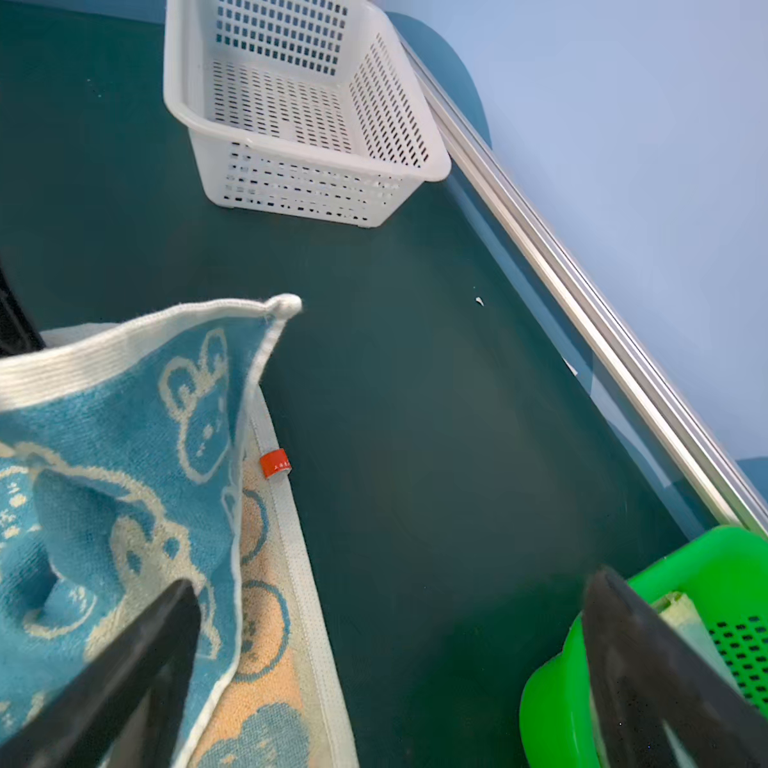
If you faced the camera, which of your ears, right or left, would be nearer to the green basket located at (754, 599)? Left
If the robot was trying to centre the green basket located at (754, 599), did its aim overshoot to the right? No
